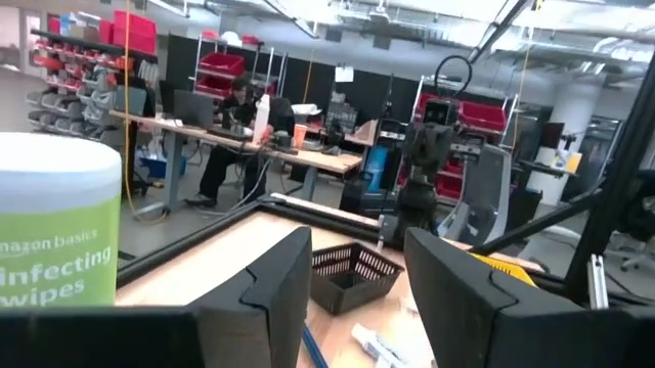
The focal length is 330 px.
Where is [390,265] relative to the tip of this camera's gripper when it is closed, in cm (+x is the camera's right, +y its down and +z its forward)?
(9.2, 11.3, 45.3)

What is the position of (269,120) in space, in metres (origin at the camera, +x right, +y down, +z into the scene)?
(-0.501, -0.559, 2.747)

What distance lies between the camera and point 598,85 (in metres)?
4.36

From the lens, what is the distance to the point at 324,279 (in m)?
0.46

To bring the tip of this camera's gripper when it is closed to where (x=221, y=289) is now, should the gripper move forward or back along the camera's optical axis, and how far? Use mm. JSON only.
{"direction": "back", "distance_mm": 43}

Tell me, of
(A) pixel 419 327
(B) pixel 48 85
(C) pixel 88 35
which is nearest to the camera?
(A) pixel 419 327

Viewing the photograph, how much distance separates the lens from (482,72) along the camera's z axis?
4748mm

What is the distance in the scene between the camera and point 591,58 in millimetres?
4373

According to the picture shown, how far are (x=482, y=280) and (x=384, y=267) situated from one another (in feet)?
1.70

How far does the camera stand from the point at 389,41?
499.8cm

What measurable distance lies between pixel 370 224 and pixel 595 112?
498.3 cm

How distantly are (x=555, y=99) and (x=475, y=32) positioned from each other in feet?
4.76

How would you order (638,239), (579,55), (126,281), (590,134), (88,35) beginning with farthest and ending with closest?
(579,55) → (590,134) → (638,239) → (88,35) → (126,281)

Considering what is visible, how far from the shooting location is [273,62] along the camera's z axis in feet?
17.05

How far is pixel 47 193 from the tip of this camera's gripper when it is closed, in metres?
0.21

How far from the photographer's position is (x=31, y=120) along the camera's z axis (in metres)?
3.06

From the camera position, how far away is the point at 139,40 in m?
2.87

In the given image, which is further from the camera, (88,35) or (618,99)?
(618,99)

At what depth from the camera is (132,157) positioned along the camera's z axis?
2923 mm

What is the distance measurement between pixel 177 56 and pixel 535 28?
17.601 ft

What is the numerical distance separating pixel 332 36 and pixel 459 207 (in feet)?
13.20

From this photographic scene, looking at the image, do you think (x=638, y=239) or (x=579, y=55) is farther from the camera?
(x=579, y=55)

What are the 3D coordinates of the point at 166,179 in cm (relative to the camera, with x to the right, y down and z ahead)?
(-150.6, -7.5, 303.3)

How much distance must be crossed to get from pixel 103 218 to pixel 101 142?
10.268 ft

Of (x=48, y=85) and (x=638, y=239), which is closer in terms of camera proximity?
(x=48, y=85)

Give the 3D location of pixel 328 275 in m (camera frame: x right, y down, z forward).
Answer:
(-0.004, 0.150, 0.566)

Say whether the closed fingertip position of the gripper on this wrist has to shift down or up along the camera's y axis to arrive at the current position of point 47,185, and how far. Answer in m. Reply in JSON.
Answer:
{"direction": "up", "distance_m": 0.020}
